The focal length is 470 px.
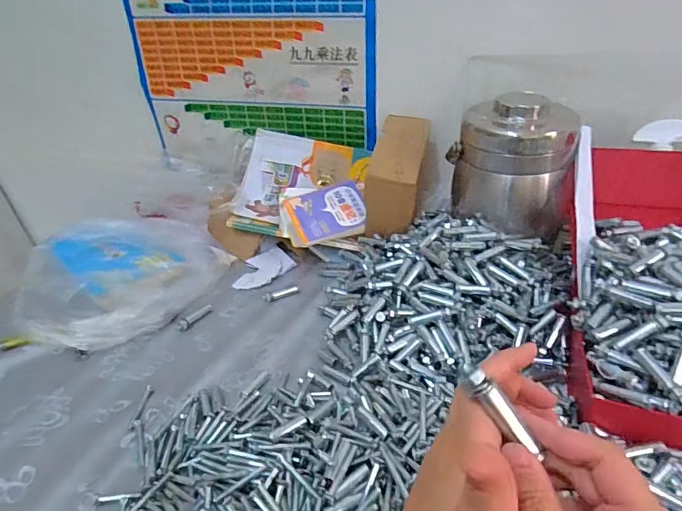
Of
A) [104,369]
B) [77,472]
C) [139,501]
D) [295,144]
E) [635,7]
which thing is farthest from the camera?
[295,144]

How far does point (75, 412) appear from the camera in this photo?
1.779 feet

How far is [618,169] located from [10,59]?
4.519 ft

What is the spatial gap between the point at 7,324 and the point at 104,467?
292mm

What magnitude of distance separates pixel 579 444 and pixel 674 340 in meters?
0.282

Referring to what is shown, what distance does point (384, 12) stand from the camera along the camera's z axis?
2.411ft

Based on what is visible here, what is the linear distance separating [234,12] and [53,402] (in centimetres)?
65.8

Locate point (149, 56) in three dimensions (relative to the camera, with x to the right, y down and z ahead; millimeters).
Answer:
(-362, -376, 882)

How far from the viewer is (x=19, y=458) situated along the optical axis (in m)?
0.490

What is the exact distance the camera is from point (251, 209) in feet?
2.566

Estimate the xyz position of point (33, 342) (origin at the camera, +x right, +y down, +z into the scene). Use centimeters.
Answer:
(-41.0, 11.7, 62.4)

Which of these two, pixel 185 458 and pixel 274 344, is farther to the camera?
pixel 274 344

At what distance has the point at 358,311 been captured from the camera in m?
0.612

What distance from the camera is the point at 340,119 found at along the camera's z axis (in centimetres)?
85.6

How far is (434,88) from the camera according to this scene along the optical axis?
30.73 inches

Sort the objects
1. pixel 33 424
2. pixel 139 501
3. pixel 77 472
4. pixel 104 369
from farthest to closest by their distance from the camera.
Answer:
pixel 104 369, pixel 33 424, pixel 77 472, pixel 139 501

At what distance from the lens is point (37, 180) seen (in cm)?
138.8

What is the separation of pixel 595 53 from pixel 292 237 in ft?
1.757

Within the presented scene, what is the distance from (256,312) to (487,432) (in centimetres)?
48.0

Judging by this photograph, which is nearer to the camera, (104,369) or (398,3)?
(104,369)

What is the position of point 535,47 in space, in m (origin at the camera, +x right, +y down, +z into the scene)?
(0.301, -0.323, 0.725)

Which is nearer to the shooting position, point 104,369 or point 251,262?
point 104,369

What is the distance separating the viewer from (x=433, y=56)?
0.759 metres
